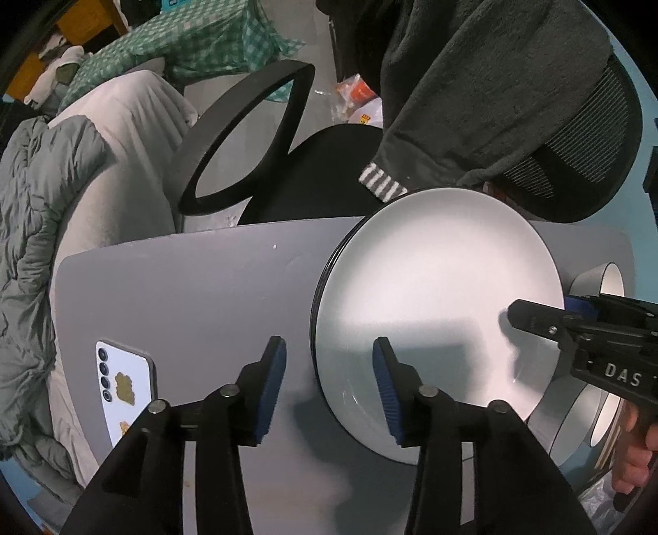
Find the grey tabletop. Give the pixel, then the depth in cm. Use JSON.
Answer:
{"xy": [198, 288], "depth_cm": 15.1}

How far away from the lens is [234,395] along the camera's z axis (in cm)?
7.3

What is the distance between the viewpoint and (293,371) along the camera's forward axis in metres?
0.152

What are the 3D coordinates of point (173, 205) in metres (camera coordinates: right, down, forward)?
(-0.164, -0.075, 0.225)

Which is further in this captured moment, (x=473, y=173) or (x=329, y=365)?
(x=473, y=173)

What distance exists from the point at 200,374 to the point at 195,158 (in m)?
0.205

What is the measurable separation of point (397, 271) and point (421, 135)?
0.994 ft

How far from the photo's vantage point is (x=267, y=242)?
156mm

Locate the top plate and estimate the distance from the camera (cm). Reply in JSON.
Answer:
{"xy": [440, 301], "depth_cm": 13.6}

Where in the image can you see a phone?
[123, 391]

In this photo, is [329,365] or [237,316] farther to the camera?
[237,316]

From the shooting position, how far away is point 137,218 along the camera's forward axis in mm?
520

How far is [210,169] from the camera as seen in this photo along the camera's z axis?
2.637ft

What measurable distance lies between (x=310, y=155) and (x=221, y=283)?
0.974 feet

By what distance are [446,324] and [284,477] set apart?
0.161 metres

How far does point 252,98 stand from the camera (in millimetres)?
220

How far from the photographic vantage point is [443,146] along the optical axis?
0.318m

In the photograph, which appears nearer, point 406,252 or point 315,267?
point 406,252

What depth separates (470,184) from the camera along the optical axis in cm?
33.6

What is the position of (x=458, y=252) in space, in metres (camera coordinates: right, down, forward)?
(0.074, -0.013, 0.131)
